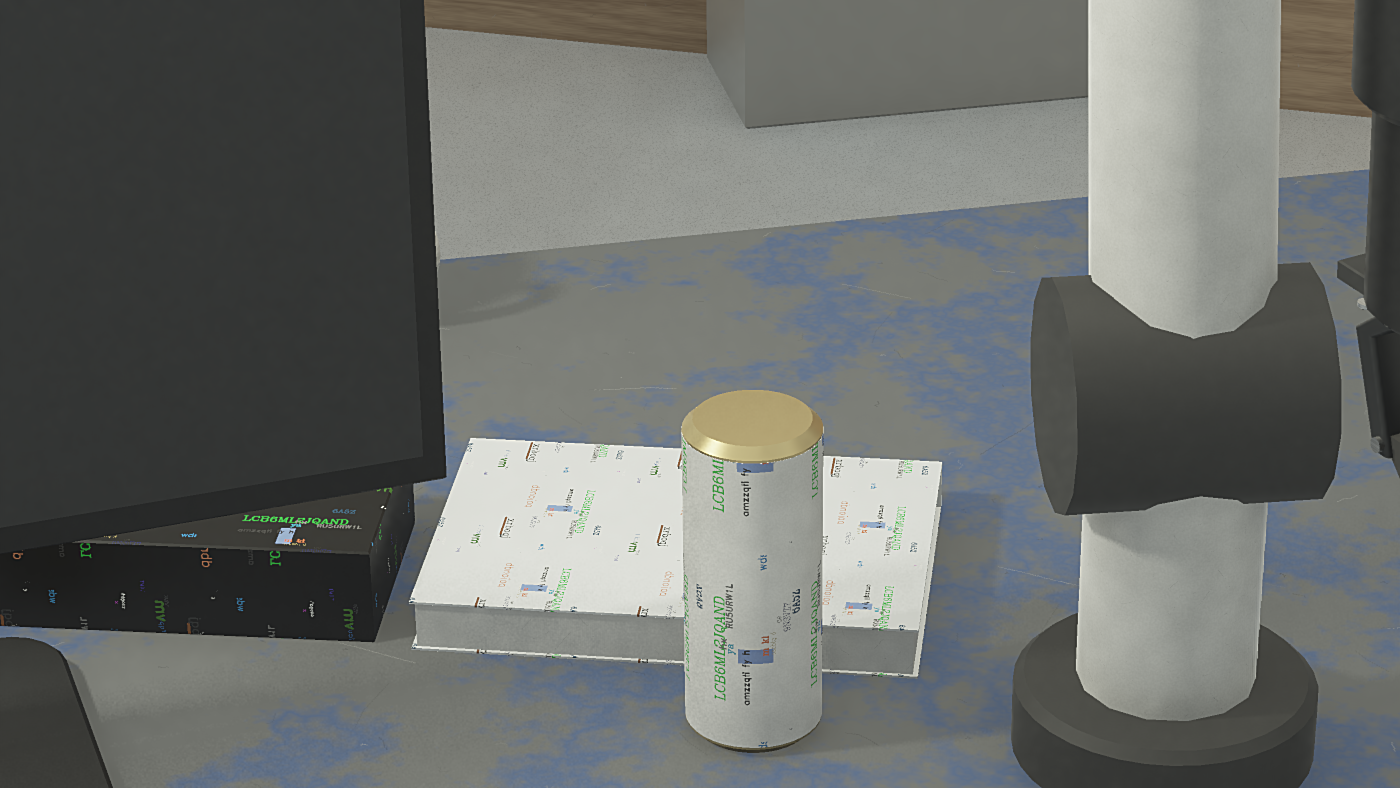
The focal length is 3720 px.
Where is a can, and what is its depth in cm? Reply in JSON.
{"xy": [752, 569], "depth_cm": 138.5}
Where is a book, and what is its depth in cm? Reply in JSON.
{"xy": [617, 557], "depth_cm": 151.6}
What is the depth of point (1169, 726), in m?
1.377
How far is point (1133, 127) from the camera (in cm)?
129.9
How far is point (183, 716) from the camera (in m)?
1.455
